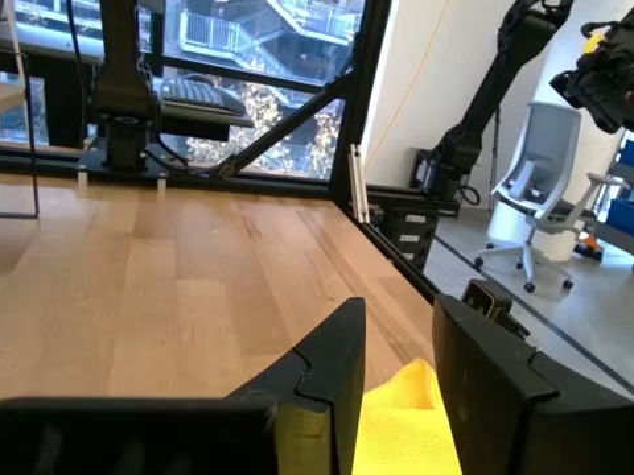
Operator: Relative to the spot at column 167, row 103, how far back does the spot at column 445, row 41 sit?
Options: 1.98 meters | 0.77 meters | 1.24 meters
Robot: 1.98 meters
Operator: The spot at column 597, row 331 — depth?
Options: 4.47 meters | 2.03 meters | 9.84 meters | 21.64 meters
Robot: 2.03 meters
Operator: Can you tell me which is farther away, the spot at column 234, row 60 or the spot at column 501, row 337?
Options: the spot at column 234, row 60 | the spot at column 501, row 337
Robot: the spot at column 234, row 60
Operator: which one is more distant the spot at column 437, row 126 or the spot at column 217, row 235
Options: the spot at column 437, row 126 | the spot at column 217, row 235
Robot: the spot at column 437, row 126
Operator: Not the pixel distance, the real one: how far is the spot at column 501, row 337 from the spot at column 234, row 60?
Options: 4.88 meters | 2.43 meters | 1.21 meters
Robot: 2.43 meters
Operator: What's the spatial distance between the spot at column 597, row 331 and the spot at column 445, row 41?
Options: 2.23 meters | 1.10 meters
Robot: 2.23 meters
